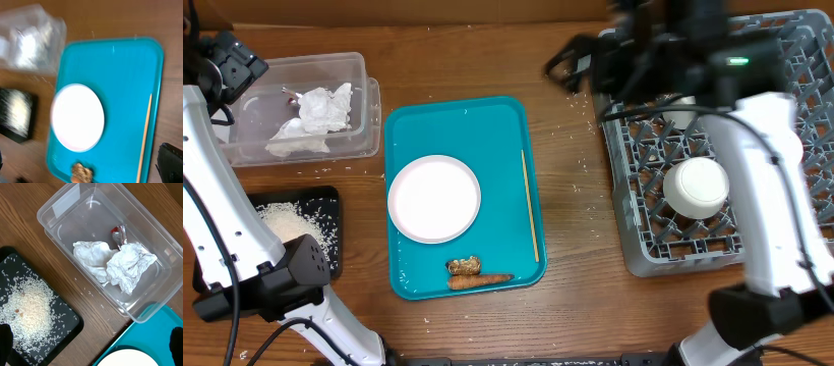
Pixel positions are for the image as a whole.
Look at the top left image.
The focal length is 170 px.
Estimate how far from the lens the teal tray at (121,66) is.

417 mm

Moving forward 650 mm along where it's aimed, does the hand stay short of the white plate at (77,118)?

No

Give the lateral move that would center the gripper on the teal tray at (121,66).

106 mm to the right

